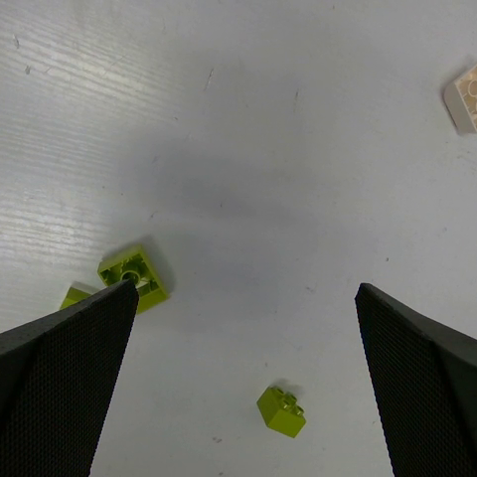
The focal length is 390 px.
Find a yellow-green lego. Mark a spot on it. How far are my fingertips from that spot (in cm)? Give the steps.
Where the fingertips would meet: pixel (244, 287), depth ≈ 14.9 cm
Yellow-green lego: pixel (281, 411), depth ≈ 32.1 cm
Ahead = object depth − fingertip depth = 32.1 − 14.9 = 17.2 cm
Right of the fingertips ≈ 2.4 cm
Down from the fingertips ≈ 12.4 cm
Distance = √(ahead² + right² + down²) = √(17.2² + 2.4² + 12.4²) = 21.3 cm
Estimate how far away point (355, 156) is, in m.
0.309
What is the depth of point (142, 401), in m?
0.315
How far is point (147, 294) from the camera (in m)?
0.271
